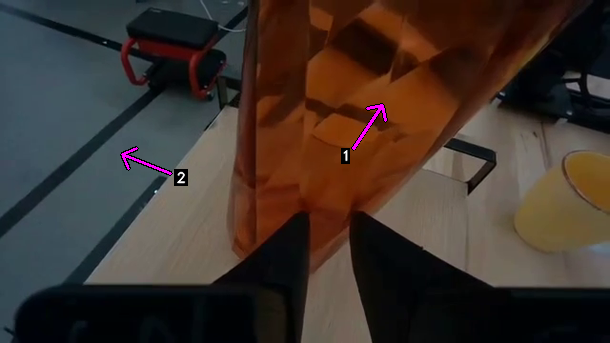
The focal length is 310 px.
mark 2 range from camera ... 1.44 m
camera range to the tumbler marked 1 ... 0.09 m
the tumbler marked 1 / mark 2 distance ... 1.63 m
